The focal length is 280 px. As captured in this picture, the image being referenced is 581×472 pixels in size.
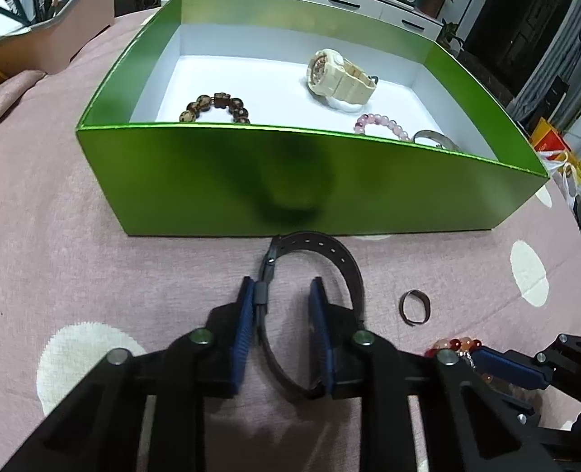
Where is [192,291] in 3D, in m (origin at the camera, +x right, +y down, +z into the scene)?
(-0.047, 0.027, 0.125)

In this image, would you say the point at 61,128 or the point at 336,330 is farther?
the point at 61,128

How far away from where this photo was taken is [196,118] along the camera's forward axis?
0.177 meters

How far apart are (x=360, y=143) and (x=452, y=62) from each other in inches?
9.32

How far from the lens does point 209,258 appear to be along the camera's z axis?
135 mm

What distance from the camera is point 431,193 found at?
12.8cm

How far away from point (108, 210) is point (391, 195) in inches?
5.95

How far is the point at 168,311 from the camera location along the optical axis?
0.386 feet

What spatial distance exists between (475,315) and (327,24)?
279 millimetres

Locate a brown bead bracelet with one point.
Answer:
(216, 101)

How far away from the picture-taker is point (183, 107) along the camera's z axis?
0.180m

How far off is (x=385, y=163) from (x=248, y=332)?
8.4 centimetres

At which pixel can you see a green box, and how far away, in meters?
[236, 172], 0.098 meters

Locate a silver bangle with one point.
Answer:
(435, 139)

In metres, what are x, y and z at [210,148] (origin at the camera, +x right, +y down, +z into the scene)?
(-0.026, -0.028, 0.085)

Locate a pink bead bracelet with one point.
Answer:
(381, 121)

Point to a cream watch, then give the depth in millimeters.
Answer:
(340, 77), 194 millimeters

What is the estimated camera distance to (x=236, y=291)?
0.131m

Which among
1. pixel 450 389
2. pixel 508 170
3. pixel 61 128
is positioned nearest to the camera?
pixel 450 389

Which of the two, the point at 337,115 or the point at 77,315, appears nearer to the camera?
the point at 77,315

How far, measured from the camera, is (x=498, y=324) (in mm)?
153

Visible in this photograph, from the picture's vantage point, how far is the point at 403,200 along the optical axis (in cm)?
13.1
